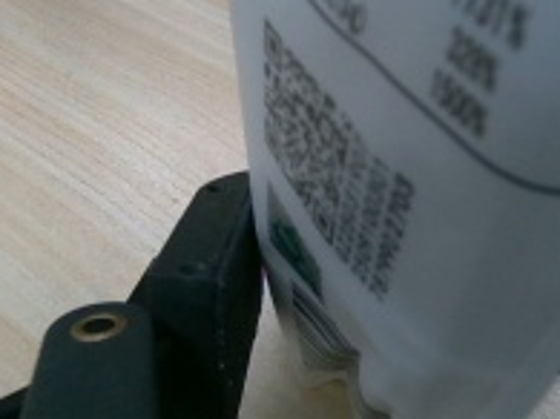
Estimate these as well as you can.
Q: Guess how far the spot at x=403, y=282 is from the lens.
A: 56 millimeters
Q: Which is the more faraway one, the spot at x=371, y=299 or the spot at x=7, y=325?
A: the spot at x=7, y=325
Q: Who's farther from the camera here, the spot at x=84, y=196 or the spot at x=282, y=253?
A: the spot at x=84, y=196
Q: What's the 3D distance the spot at x=84, y=196 to the spot at x=170, y=322?
A: 83 millimeters
Q: please estimate depth for the spot at x=170, y=322
A: 74 millimeters
Q: i need the depth for the spot at x=285, y=248
A: 74 millimeters
Q: Find the real distance, not the image one, between the spot at x=371, y=299 and the spot at x=7, y=325.
A: 93 millimeters
Q: Report the point-to-point distance between the spot at x=285, y=248 and the spot at x=403, y=282.
A: 21 millimeters
